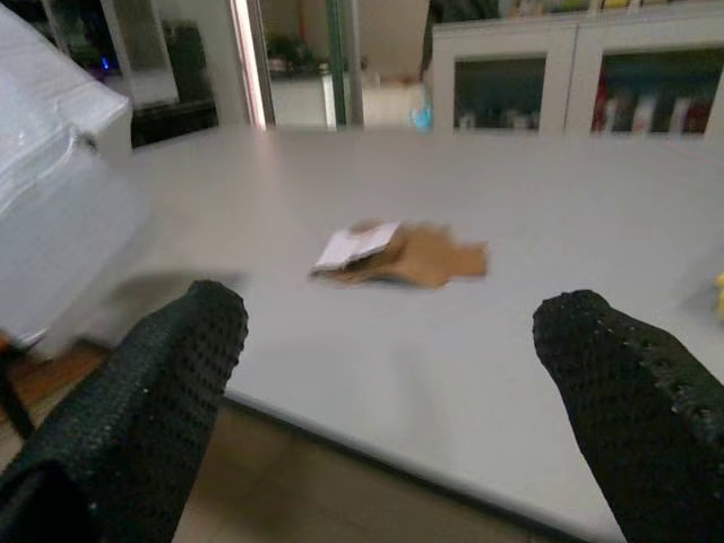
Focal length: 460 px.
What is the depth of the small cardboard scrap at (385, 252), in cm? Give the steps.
Actual size ≈ 12.9 cm
Edges: (326, 248), (485, 259)
Size in the image = √((485 - 326)² + (259 - 248)²) = 159 px
Distance = focal length · actual size / size in the image = 460 · 12.9 / 159 = 37.3 cm
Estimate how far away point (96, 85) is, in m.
0.289
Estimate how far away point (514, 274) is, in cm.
32.4
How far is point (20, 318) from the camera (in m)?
0.221
